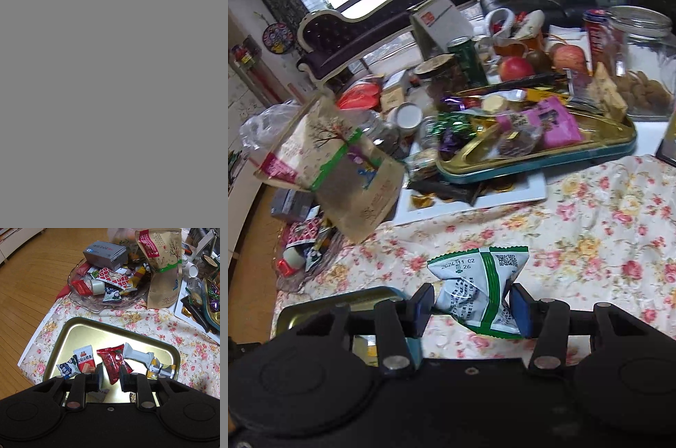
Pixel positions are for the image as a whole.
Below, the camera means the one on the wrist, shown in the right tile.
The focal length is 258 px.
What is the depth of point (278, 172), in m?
0.305
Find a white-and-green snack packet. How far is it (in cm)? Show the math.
Pixel: (477, 286)
Edge pixels: (477, 248), (480, 332)
Apparent size = √((480 − 477)² + (332 − 248)²) = 84 px
Real size ≈ 4.5 cm
Distance = focal length × real size / apparent size = 258 × 4.5 / 84 = 13.8 cm
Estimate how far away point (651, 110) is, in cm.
31.7
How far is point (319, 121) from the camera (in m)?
0.336
